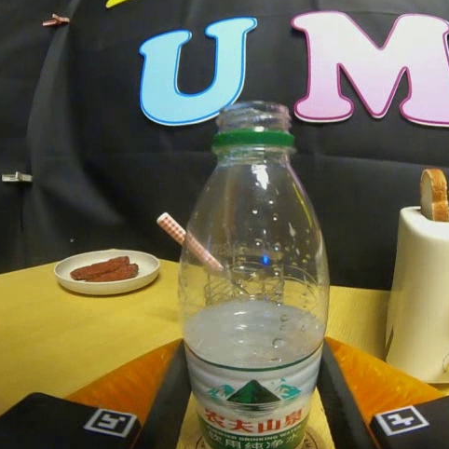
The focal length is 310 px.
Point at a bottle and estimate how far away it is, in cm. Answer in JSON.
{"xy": [254, 273], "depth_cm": 9.9}
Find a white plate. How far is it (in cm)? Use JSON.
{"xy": [114, 290], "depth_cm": 42.8}
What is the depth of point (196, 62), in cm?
59.6
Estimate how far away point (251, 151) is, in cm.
10.3
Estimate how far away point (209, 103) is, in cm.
59.3
